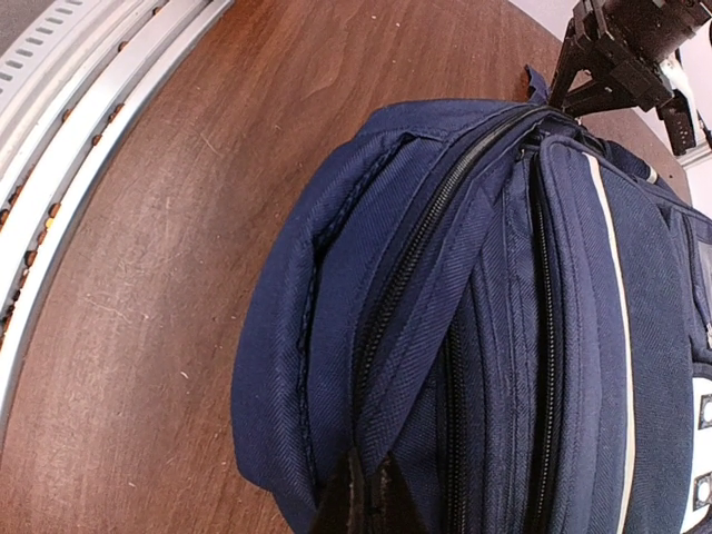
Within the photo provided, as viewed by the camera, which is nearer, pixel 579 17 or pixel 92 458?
pixel 92 458

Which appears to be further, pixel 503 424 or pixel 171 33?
pixel 171 33

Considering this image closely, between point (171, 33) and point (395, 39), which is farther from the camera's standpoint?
point (395, 39)

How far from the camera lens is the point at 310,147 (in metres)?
0.218

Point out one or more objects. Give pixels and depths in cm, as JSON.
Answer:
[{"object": "closed zipper", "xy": [412, 268], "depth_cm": 10.7}, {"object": "metal rail", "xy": [68, 135], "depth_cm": 16.2}]

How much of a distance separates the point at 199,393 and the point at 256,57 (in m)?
0.208

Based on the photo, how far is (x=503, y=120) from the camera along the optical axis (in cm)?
15.2

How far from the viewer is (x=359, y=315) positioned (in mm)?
104

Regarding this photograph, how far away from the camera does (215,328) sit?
0.571 feet

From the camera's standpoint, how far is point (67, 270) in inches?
5.93

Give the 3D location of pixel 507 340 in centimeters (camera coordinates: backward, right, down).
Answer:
(-11.4, 4.7, 2.5)

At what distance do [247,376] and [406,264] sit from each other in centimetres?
6.0

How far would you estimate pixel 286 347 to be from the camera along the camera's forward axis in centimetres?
10.6

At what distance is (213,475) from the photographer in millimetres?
155

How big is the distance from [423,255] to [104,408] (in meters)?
0.163

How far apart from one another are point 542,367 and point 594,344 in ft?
0.086

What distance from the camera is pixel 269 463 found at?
95 mm

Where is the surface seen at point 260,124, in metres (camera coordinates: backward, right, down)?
(-0.210, -0.060, -0.084)
